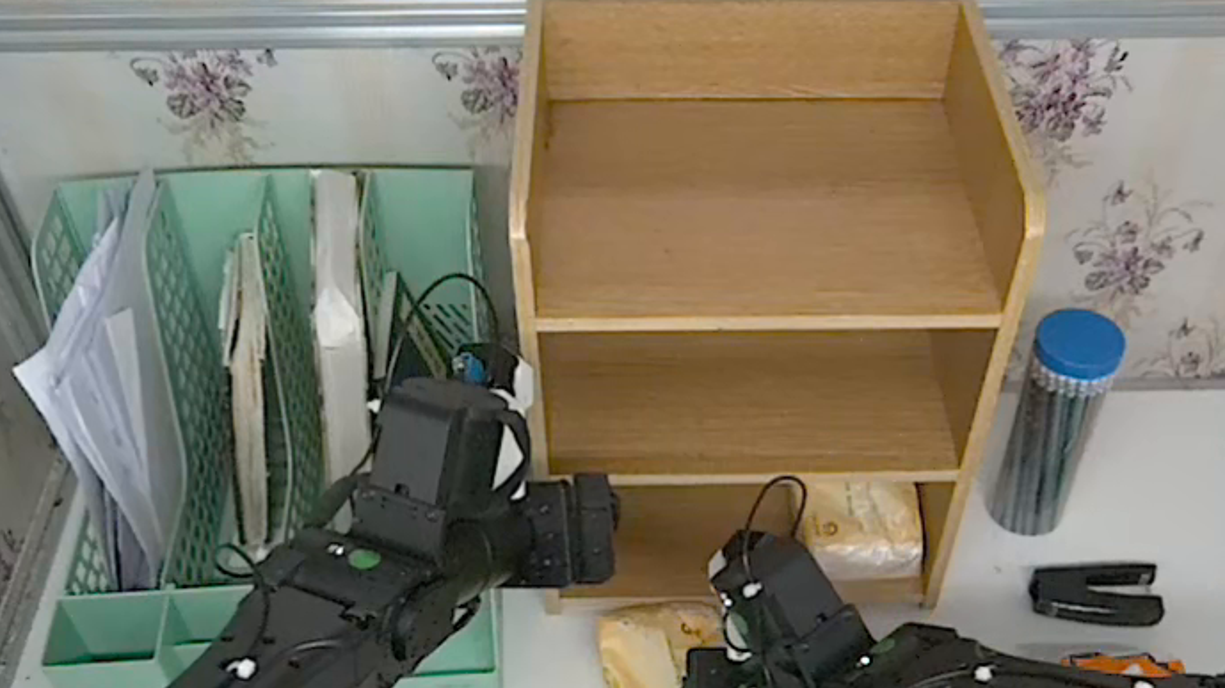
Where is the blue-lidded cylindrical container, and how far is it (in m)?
(1076, 356), 0.990 m
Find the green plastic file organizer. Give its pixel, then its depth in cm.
(224, 347), 96.1 cm
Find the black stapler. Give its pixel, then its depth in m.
(1094, 591), 1.064 m
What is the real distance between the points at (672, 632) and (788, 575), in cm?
26.6
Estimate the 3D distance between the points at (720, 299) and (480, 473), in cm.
22.7
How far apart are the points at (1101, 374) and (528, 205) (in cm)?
47.5
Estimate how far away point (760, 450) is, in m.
0.95
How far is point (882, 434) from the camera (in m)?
0.97
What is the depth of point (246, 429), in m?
1.01
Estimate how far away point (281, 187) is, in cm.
101.7
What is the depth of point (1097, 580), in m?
1.08
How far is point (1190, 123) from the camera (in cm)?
107.3
